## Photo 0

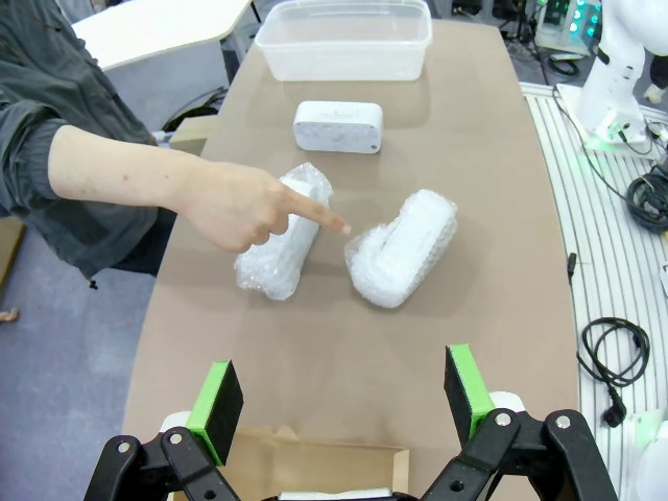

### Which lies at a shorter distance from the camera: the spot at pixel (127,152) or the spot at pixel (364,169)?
spot at pixel (127,152)

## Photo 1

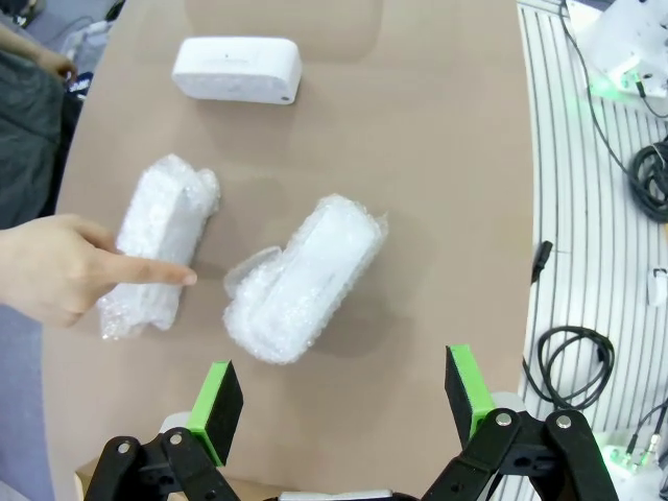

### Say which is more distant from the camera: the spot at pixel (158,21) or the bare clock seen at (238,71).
spot at pixel (158,21)

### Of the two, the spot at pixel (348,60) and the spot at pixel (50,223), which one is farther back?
spot at pixel (348,60)

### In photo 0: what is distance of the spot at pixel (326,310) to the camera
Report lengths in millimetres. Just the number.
484

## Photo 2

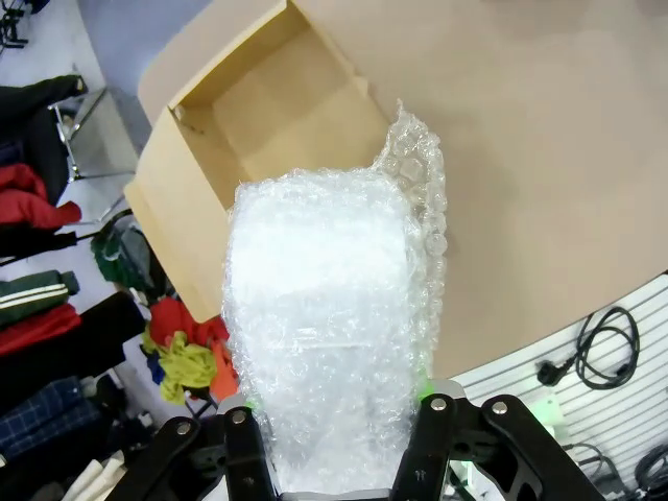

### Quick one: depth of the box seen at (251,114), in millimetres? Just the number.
449

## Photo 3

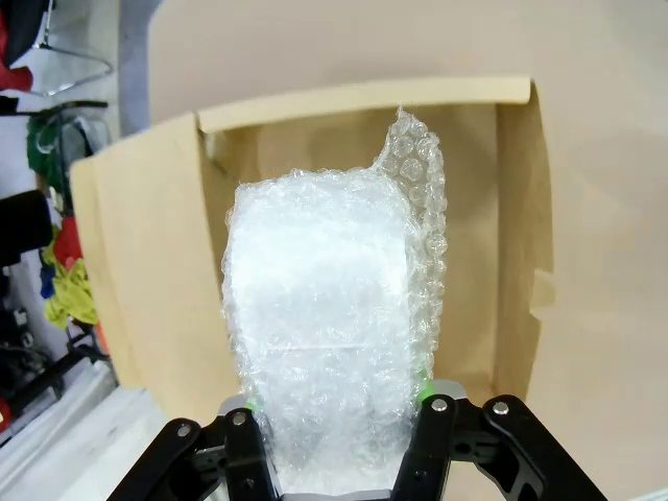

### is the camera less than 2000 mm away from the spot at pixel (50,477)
yes

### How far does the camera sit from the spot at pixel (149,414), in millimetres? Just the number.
1348

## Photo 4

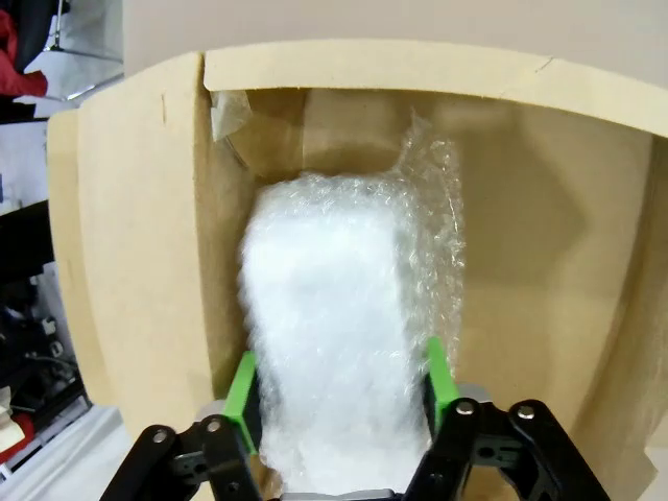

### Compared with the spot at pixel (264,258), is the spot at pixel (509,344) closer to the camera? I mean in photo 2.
no

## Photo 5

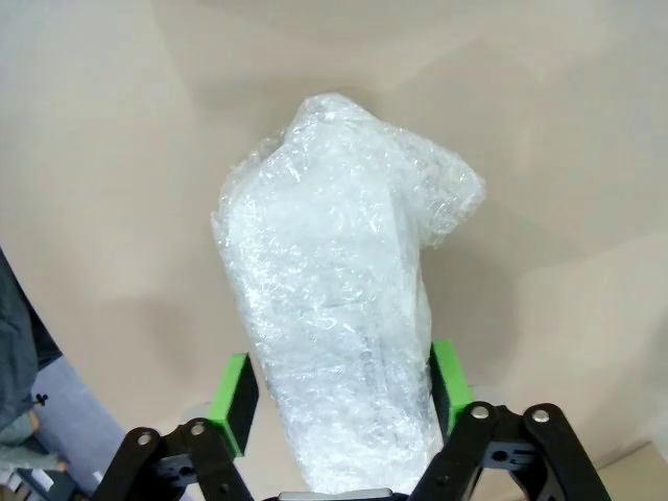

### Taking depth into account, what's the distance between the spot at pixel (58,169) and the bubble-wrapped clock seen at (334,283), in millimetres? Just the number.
176

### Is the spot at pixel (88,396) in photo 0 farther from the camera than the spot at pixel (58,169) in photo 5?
yes

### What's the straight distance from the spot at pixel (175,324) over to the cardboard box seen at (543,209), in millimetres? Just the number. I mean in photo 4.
172

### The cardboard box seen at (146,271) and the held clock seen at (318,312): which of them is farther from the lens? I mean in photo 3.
cardboard box

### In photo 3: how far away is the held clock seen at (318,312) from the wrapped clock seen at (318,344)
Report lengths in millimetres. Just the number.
9

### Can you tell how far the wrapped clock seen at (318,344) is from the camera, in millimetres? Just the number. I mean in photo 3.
98

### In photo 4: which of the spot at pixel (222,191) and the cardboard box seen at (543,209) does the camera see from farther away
cardboard box seen at (543,209)

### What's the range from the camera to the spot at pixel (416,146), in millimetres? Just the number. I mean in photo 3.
132

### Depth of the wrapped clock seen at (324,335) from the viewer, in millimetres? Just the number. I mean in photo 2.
96

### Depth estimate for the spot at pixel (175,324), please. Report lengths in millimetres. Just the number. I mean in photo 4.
138

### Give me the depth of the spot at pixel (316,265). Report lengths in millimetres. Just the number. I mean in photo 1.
308

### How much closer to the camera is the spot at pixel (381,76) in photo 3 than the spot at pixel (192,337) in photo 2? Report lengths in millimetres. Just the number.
1252

